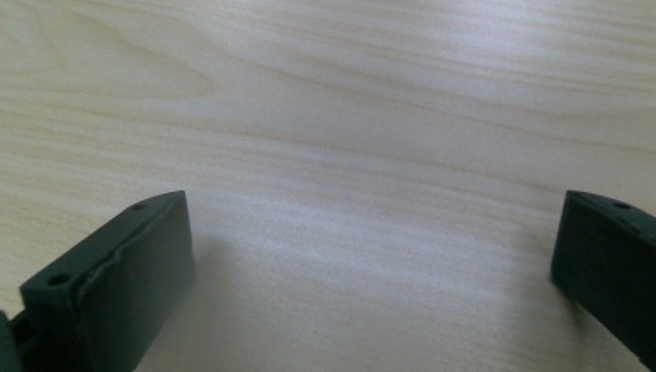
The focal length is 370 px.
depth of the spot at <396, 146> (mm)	128
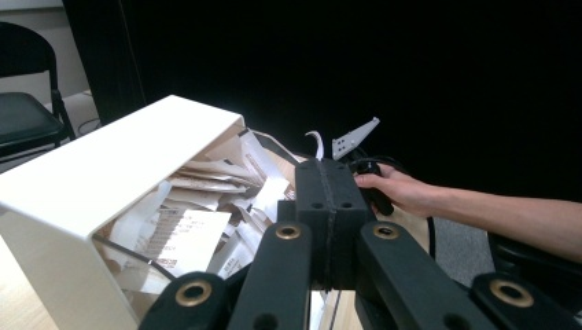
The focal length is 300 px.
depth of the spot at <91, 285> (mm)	142
